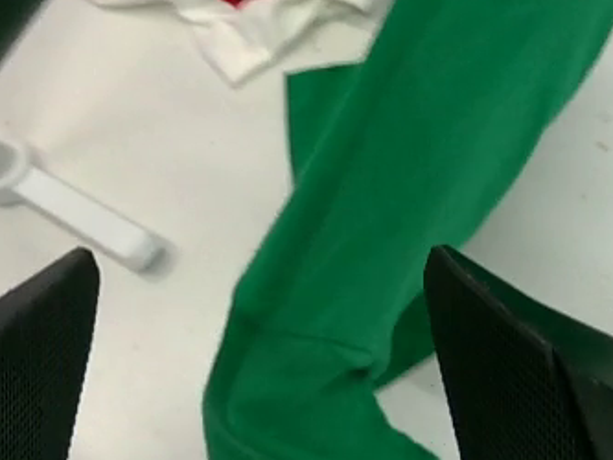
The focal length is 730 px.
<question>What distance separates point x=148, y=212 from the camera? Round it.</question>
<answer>About 63 cm.</answer>
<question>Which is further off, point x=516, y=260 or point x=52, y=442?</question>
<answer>Point x=516, y=260.</answer>
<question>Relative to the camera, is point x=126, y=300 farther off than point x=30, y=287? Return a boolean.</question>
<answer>True</answer>
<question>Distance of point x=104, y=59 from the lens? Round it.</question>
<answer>About 72 cm.</answer>
